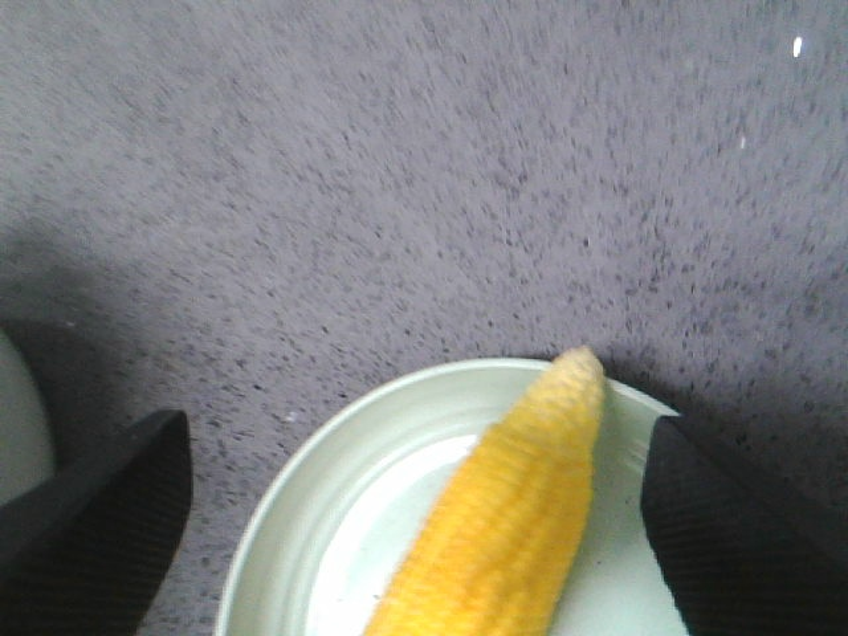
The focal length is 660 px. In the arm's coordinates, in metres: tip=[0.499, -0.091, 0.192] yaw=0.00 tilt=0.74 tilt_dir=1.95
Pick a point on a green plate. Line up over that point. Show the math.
Green plate: pixel (337, 520)
Going straight down, the gripper lands at: (509, 484)
Error right in the picture ≈ -0.074 m
Error up in the picture ≈ -0.012 m
Picture right, in the arm's axes = (cos(yaw), sin(yaw)) = (cos(0.00), sin(0.00)) = (1.000, 0.000)
Picture up, in the arm's axes = (-sin(yaw), cos(yaw)) = (0.000, 1.000)
Move = error right · picture right + error up · picture up = -0.074 · (1.000, 0.000) + (-0.012) · (0.000, 1.000) = (-0.074, -0.012) m
Goal = tip + move = (0.499, -0.091) + (-0.074, -0.012) = (0.425, -0.103) m
Length of the move = √((-0.074)² + (-0.012)²) = 0.075 m
Lined up to begin with (within 0.02 m)? 0.075 ≥ 0.02, so no
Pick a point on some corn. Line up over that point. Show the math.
Corn: pixel (484, 570)
Going straight down, the gripper lands at: (509, 484)
Error right in the picture ≈ -0.009 m
Error up in the picture ≈ -0.024 m
Picture right, in the arm's axes = (cos(yaw), sin(yaw)) = (cos(0.00), sin(0.00)) = (1.000, 0.000)
Picture up, in the arm's axes = (-sin(yaw), cos(yaw)) = (0.000, 1.000)
Move = error right · picture right + error up · picture up = -0.009 · (1.000, 0.000) + (-0.024) · (0.000, 1.000) = (-0.009, -0.024) m
Goal = tip + move = (0.499, -0.091) + (-0.009, -0.024) = (0.490, -0.115) m
Length of the move = √((-0.009)² + (-0.024)²) = 0.026 m
Lined up to begin with (within 0.02 m)? 0.026 ≥ 0.02, so no
